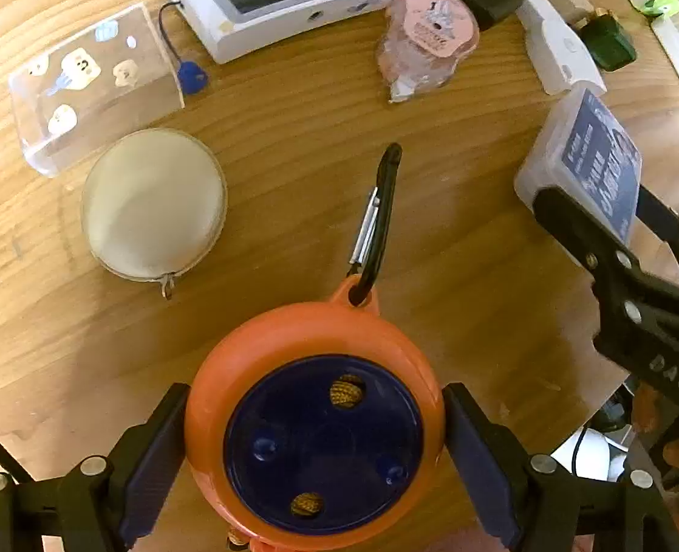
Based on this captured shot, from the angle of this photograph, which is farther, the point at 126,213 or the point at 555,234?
the point at 555,234

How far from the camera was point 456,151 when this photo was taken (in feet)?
0.528

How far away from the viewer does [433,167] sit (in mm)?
157

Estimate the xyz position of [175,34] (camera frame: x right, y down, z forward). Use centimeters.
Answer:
(-6.8, -10.5, 12.6)

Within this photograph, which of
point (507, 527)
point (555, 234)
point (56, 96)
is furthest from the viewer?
point (555, 234)

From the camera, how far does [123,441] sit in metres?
0.074

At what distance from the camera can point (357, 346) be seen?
9.3 centimetres

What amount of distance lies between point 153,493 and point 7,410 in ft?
0.328

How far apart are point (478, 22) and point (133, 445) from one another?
23.2 cm

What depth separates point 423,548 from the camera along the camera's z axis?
15.3 centimetres

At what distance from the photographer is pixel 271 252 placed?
136 millimetres

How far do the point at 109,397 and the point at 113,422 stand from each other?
0.010 m

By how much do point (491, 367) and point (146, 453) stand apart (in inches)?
5.89

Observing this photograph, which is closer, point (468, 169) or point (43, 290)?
point (43, 290)

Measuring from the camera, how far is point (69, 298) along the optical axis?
0.114 meters

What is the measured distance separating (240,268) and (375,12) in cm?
14.1

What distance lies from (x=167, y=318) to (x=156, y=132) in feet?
0.220

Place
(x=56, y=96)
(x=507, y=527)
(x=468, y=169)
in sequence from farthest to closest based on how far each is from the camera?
(x=468, y=169), (x=56, y=96), (x=507, y=527)

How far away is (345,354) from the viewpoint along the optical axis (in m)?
0.093

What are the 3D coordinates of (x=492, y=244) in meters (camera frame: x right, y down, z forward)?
(0.072, -0.015, 0.165)

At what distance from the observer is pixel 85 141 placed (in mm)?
100

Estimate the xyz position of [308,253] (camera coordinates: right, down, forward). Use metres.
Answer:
(-0.012, -0.009, 0.140)

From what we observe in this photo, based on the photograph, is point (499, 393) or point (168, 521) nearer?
point (168, 521)
